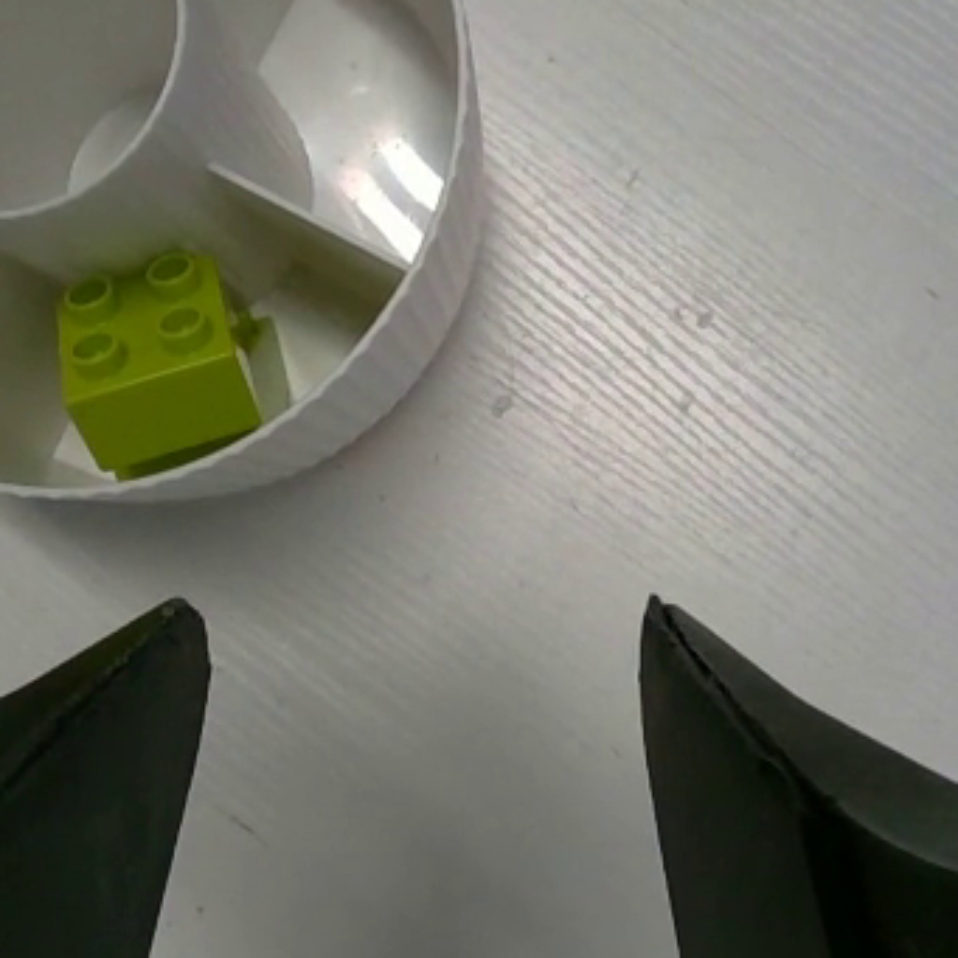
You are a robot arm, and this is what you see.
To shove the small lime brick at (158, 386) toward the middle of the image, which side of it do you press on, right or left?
left
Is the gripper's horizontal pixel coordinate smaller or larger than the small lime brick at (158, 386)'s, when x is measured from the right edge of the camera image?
smaller
